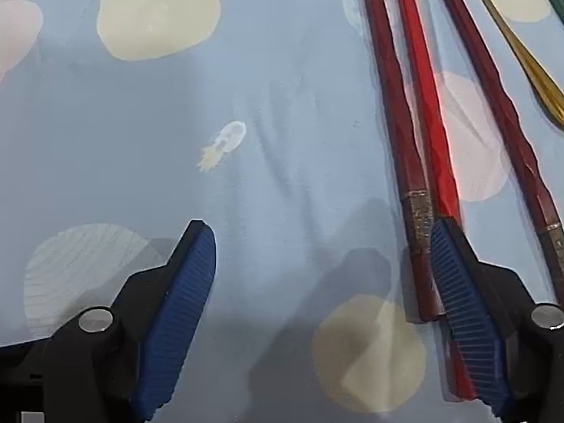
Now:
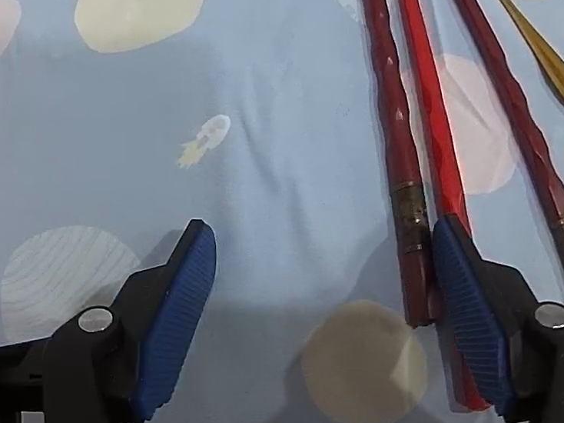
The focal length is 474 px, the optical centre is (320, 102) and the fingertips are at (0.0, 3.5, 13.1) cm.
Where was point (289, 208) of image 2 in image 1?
[302, 212]
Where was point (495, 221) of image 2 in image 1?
[488, 227]
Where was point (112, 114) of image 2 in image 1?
[134, 120]
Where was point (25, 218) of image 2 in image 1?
[49, 216]
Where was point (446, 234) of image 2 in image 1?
[444, 238]
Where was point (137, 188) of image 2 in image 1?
[157, 190]
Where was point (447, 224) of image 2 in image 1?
[445, 229]
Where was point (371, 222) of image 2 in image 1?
[378, 227]
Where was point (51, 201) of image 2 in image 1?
[75, 200]
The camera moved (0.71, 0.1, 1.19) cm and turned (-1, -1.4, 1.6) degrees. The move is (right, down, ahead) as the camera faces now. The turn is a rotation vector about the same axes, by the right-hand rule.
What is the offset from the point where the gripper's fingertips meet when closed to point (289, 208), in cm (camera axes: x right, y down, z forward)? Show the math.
Match in image 1: (302, 212)
Lens distortion: small
Without the rotation = (302, 212) rotated by (1, 1.4, -1.6) degrees = (317, 204)
Parallax in x = 317 − 289 = 28 px
Pixels from centre = 317 − 320 = -3 px
Depth = (focal length × move right − pixels from centre × move ahead) / parallax = (474 × 0.71 − (-3) × 1.19) / 28 = (336.54 − (-3.57)) / 28 = 340.11 / 28 = 12.1 cm
Right of the camera = (x − centre x) × depth / focal length = (289 − 320) × 12.1 / 474 = -0.8 cm
Down from the camera = (y − centre y) × depth / focal length = (208 − 102) × 12.1 / 474 = 2.7 cm
From the fingertips = (right, down, depth) − fingertips = (-0.8, 2.7, 12.1) − (0.0, 3.5, 13.1) = (-0.8, -0.8, -1.0) cm
Between the fingers? yes
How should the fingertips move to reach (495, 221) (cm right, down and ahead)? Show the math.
Match in image 1: (488, 227)
Lens distortion: too large to triangulate
Estimated depth ≈ 13.2 cm
Right of the camera ≈ 5.2 cm
Down from the camera ≈ 3.6 cm
From the fingertips = (right, down, depth) − fingertips = (5.2, 3.6, 13.2) − (0.0, 3.5, 13.1) = (5.2, 0.1, 0.1) cm
Between the fingers? no
